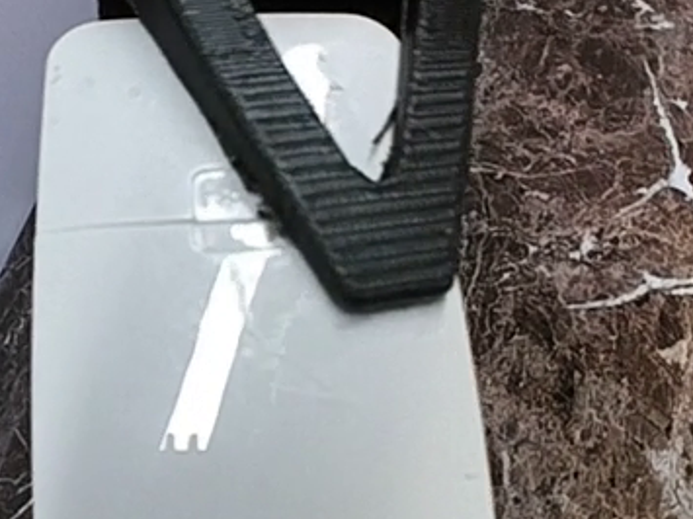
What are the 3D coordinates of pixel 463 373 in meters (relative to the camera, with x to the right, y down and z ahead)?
(0.014, 0.013, 0.079)

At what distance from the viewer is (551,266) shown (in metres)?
0.348

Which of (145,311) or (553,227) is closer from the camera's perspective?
(145,311)

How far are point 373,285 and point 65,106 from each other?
47mm

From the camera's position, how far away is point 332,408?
0.075 meters

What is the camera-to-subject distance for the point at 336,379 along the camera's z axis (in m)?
0.076

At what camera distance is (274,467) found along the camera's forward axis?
71mm

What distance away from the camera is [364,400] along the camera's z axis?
7.6 cm

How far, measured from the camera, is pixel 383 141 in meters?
0.082

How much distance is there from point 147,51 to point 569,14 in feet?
1.452

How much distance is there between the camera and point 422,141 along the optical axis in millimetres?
81

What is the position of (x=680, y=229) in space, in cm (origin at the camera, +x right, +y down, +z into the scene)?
(17.7, -1.5, 32.5)

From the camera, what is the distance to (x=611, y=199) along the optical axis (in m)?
0.354

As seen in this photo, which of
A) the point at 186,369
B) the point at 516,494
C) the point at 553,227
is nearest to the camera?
the point at 186,369

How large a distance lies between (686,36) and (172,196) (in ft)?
1.391

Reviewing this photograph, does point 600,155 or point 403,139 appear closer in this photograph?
point 403,139

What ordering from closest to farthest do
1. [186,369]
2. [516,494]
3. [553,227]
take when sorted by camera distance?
[186,369]
[516,494]
[553,227]

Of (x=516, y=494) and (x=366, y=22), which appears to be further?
(x=516, y=494)

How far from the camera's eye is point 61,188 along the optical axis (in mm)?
78

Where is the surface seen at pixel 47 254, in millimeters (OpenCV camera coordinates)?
(-36, -1, 75)

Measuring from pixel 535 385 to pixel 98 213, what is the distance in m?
0.275

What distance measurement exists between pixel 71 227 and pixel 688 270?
31.2 cm

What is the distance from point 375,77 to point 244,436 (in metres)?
0.048
